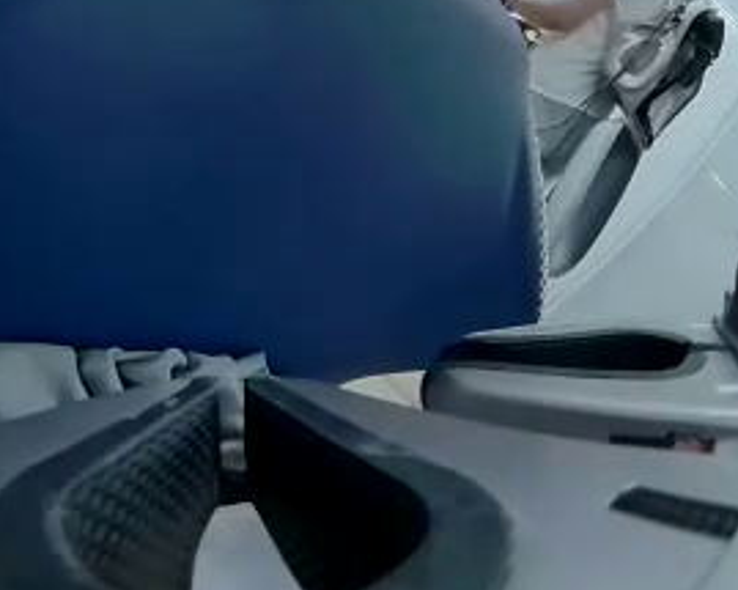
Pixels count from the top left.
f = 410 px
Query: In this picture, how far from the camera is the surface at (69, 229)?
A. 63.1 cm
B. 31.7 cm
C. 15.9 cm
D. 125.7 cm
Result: C. 15.9 cm
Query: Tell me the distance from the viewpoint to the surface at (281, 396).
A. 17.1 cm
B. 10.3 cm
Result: B. 10.3 cm
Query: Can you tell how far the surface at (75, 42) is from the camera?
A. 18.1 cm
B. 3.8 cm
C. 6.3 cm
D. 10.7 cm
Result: D. 10.7 cm
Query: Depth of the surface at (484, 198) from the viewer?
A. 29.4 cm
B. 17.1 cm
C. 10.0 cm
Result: A. 29.4 cm
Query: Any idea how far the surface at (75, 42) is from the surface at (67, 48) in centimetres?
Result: 0.4 cm
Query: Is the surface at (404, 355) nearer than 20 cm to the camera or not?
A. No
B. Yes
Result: A. No
